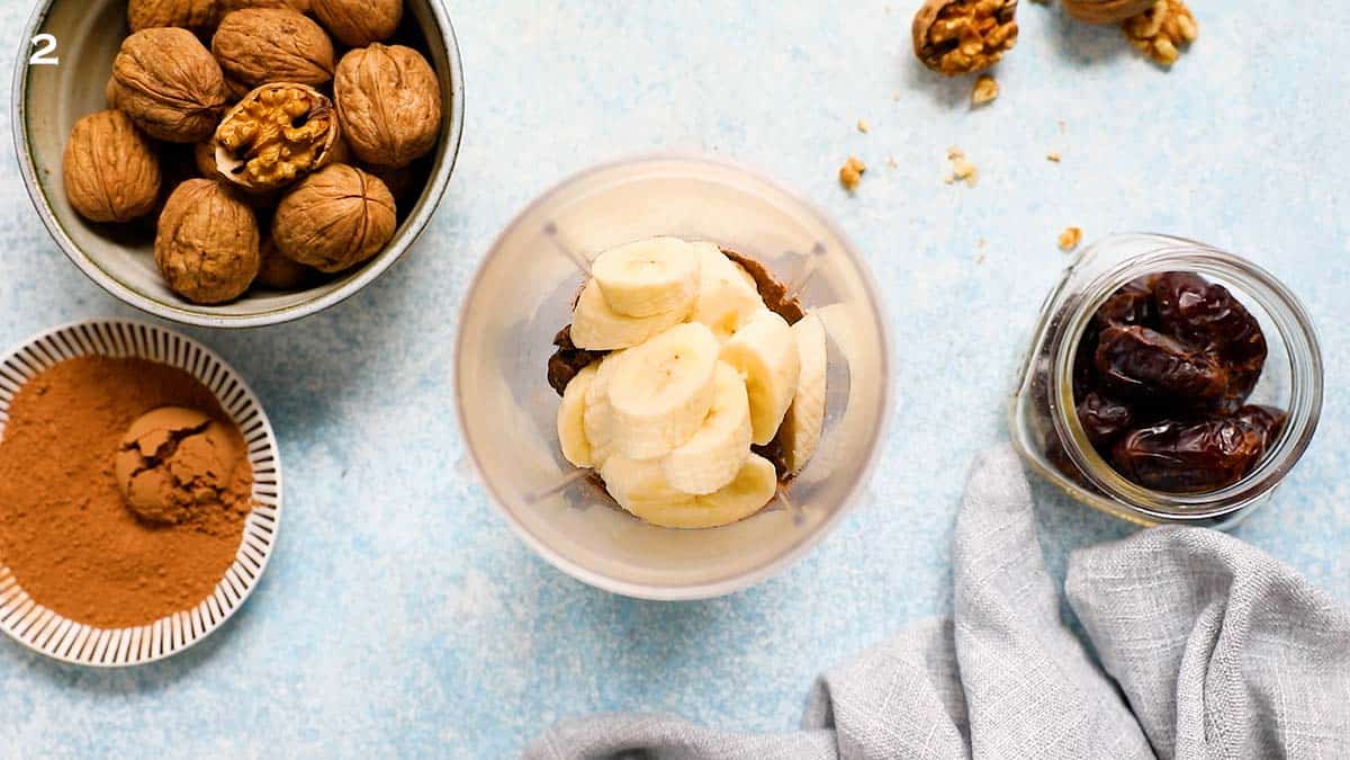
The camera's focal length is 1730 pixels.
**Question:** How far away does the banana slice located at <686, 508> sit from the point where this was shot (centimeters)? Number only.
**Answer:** 44.7

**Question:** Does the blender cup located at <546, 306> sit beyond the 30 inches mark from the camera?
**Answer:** no

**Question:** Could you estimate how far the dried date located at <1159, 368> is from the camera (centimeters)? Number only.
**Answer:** 49.2

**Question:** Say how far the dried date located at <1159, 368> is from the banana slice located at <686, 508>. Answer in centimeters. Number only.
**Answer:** 14.6

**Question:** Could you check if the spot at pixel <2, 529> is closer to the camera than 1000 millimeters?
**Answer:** yes

